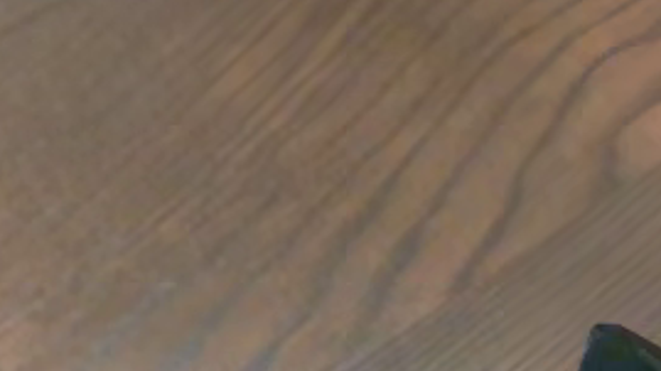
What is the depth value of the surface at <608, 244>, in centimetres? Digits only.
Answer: 33.3
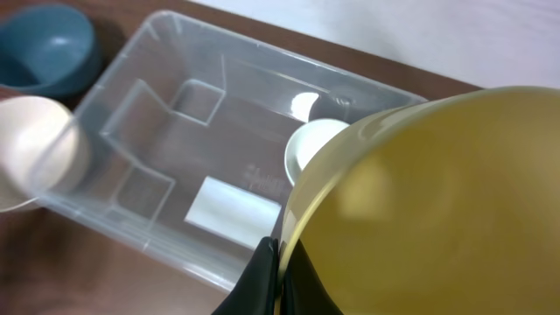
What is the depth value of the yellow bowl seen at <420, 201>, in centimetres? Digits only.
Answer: 13.6
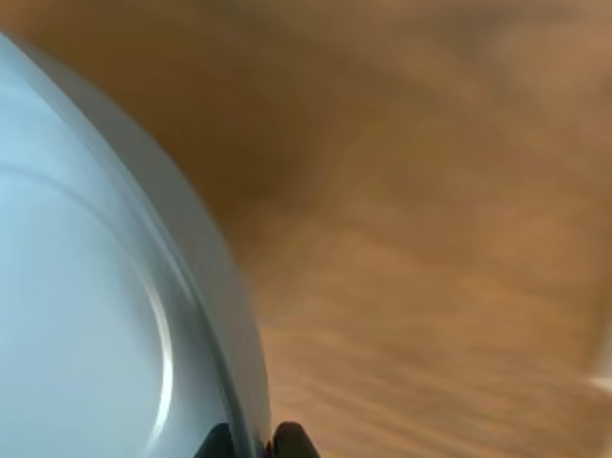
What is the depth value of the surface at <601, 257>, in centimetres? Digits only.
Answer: 33.0
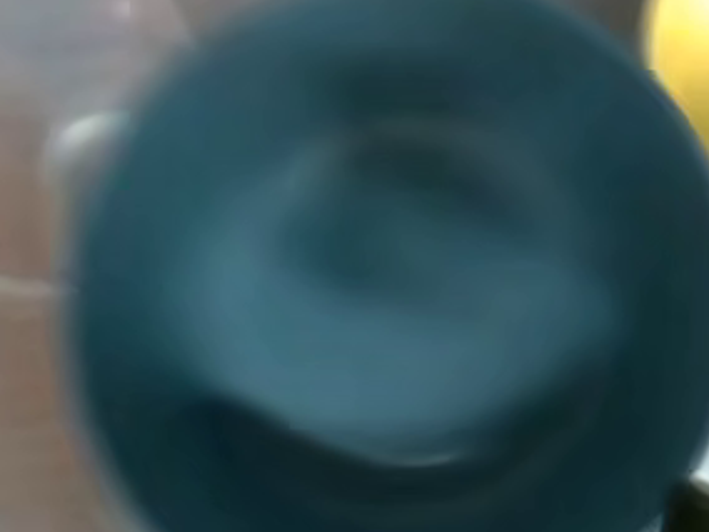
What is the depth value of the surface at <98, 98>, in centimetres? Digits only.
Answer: 34.2
